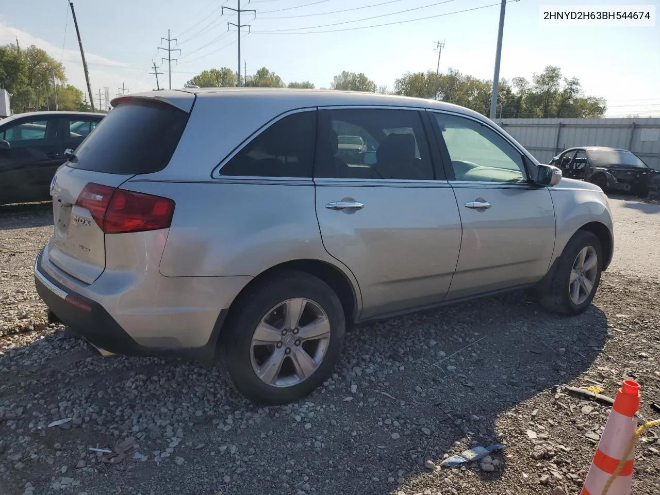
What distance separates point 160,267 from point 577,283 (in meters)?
3.80

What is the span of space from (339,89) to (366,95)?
0.33 m

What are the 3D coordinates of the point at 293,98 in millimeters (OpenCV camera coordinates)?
(-224, -916, 3217)

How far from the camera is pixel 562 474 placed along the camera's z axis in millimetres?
2664

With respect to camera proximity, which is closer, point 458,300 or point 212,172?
point 212,172

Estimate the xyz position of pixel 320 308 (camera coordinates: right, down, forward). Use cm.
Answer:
(-5, 37, 317)

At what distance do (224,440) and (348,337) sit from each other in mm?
1589

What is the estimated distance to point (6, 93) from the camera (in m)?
47.8

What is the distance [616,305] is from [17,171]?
8.82m

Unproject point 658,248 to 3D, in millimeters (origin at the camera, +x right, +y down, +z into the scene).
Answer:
(5107, 20, 8117)

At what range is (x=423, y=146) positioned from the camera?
12.3ft

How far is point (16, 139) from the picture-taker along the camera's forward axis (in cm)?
866

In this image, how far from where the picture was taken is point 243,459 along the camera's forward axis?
2703 mm

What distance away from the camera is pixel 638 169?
1580 cm

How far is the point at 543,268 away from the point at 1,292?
4.95 m

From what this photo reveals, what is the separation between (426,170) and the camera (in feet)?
12.2

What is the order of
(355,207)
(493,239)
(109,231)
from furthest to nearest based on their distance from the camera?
(493,239) > (355,207) > (109,231)

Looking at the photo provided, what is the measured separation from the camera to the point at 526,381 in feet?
11.8

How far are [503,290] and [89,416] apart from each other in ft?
10.5

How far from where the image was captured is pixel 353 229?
10.5 ft

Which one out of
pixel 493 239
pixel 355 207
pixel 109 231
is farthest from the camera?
pixel 493 239

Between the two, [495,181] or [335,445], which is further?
[495,181]
